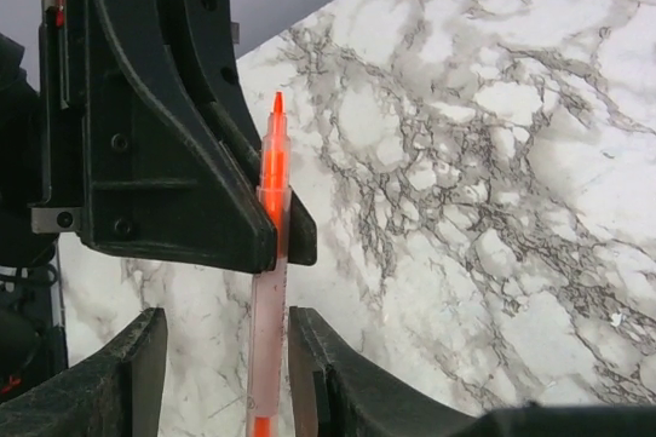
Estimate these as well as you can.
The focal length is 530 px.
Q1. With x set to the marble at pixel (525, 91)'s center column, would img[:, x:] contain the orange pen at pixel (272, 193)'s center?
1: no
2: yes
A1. 1: no

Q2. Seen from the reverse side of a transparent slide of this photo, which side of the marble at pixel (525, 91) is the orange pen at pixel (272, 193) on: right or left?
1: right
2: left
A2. 1: right

